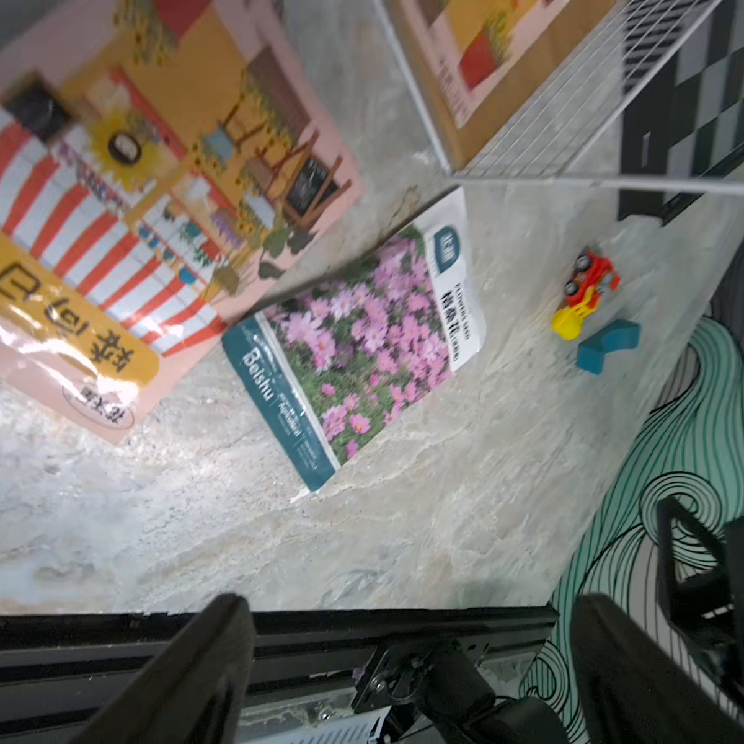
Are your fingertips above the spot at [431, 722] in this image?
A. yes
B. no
A.
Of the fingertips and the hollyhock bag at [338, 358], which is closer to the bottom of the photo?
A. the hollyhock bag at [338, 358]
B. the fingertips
B.
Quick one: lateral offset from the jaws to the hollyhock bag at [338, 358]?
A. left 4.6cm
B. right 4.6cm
A.
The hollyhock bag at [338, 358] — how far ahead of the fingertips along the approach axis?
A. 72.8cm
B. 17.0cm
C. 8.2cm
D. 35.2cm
B.
